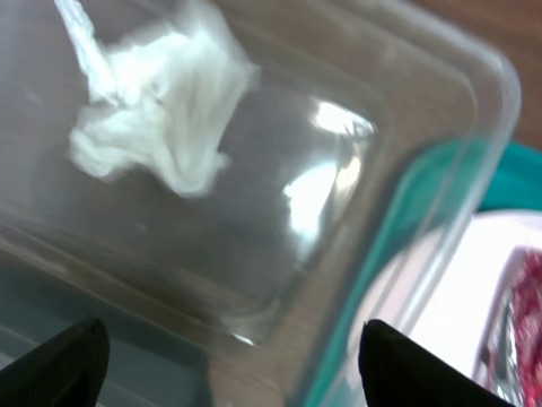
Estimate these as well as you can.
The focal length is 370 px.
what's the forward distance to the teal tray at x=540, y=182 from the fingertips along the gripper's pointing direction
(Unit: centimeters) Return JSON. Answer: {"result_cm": 14.8}
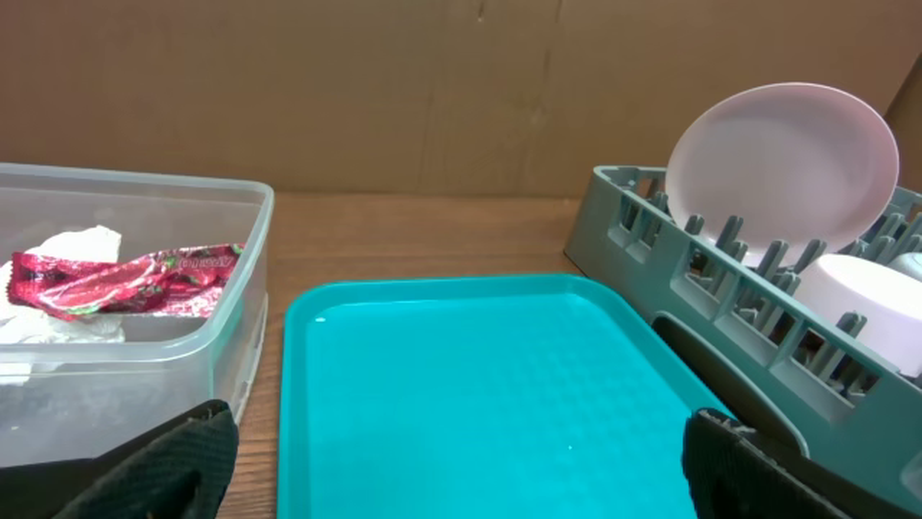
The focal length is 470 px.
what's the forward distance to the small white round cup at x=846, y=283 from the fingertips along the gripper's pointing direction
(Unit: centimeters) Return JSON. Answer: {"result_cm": 24.4}
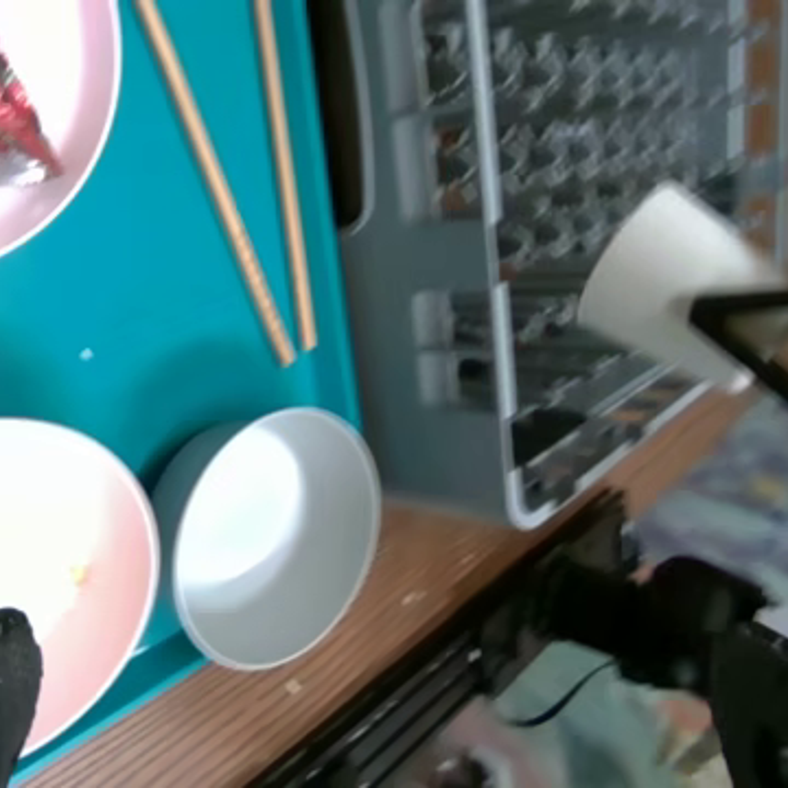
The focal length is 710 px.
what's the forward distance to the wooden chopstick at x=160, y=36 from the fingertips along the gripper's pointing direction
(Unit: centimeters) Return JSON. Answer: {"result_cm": 26.6}
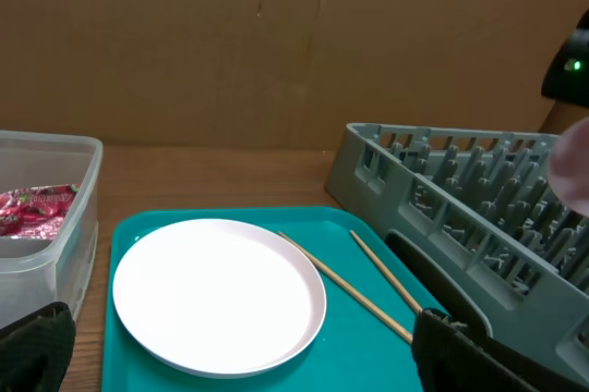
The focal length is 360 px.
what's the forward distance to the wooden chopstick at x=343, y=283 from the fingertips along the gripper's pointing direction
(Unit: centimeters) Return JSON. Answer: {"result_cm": 21.5}
